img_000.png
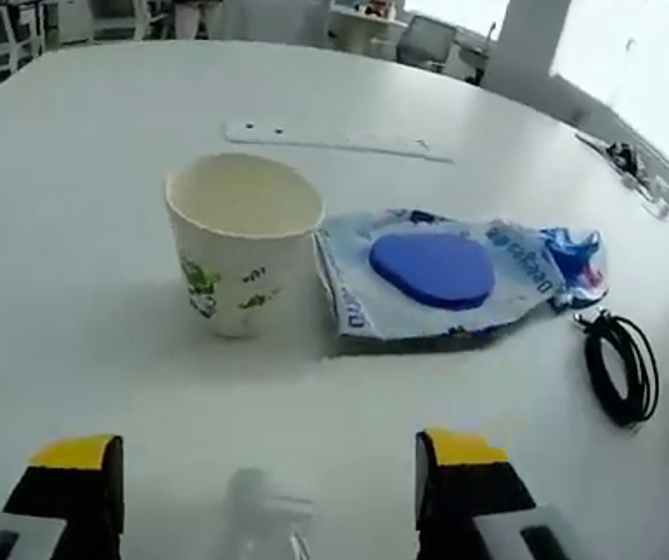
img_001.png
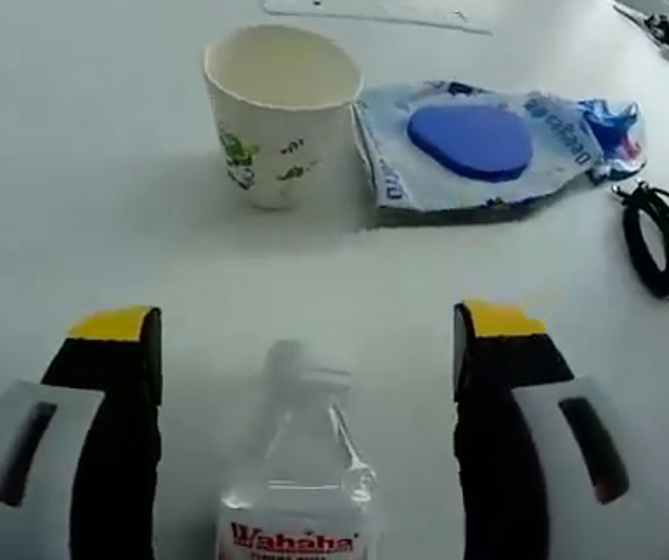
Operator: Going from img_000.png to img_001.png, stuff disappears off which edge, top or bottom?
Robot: Top
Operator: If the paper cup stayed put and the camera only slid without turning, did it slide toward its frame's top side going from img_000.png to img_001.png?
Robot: No
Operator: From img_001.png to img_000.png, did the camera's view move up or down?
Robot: Up
